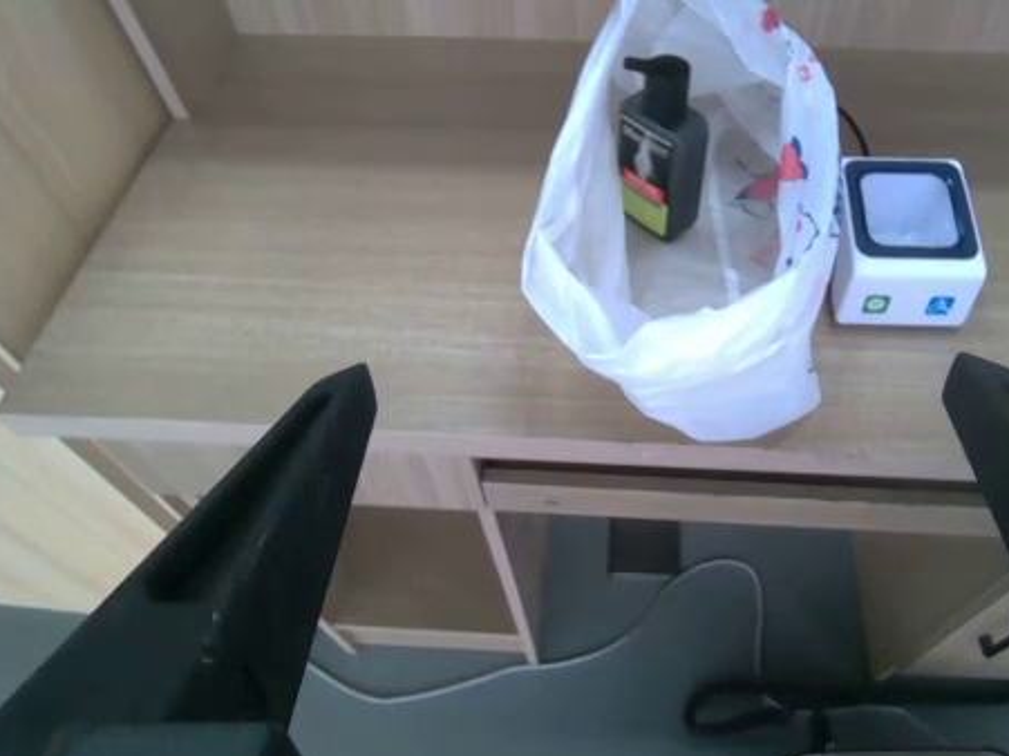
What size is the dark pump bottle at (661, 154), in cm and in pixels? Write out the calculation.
Physical size ≈ 13.0 cm
Endpoints: (657, 235), (668, 56)
Size in pixels = √((668 - 657)² + (235 - 56)²) = 179 px
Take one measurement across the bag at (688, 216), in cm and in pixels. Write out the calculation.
Physical size ≈ 18.5 cm
Endpoints: (541, 200), (836, 233)
Size in pixels = √((836 - 541)² + (233 - 200)²) = 297 px
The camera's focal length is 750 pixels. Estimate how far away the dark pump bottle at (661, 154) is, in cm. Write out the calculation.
Distance = focal length · physical size / size in pixels = 750 · 13.0 / 179 = 54.5 cm
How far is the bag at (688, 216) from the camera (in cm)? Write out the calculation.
Distance = focal length · physical size / size in pixels = 750 · 18.5 / 297 = 46.7 cm
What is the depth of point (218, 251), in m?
0.59
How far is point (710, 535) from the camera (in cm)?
122.4
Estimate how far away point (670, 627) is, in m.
1.14
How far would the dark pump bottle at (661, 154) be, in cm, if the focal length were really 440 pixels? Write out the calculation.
Distance = focal length · physical size / size in pixels = 440 · 13.0 / 179 = 32.0 cm
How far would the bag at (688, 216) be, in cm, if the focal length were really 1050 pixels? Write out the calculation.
Distance = focal length · physical size / size in pixels = 1050 · 18.5 / 297 = 65.4 cm
